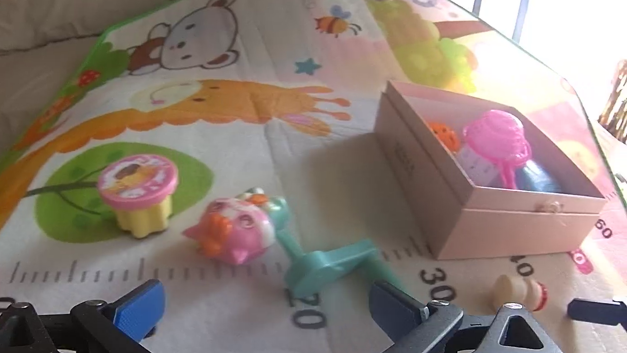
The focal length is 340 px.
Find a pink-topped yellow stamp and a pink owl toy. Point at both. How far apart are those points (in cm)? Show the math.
Pink-topped yellow stamp: at (140, 191), depth ≈ 20.6 cm
Pink owl toy: at (237, 229), depth ≈ 19.4 cm
Difference across the image ≈ 6.7 cm
Depth difference = 20.6 - 19.4 = 1.2 cm
Distance = sqrt(difference across the image^2 + depth difference^2) = sqrt(6.7^2 + 1.2^2) = 6.8 cm
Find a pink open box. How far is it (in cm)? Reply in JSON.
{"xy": [414, 169], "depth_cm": 27.2}
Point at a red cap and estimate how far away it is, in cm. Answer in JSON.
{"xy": [542, 296], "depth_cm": 17.6}
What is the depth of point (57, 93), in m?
0.661
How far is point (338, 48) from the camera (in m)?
0.536
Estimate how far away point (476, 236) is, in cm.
21.5
